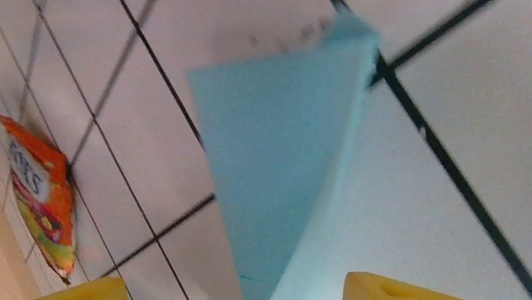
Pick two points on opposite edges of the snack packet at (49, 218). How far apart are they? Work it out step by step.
Physical size ≈ 16.1 cm
Edge pixels: (30, 134), (65, 282)
Size in pixels = √((65 − 30)² + (282 − 134)²) = 152 px
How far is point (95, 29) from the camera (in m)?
0.25
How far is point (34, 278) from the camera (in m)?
0.66
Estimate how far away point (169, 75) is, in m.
0.20
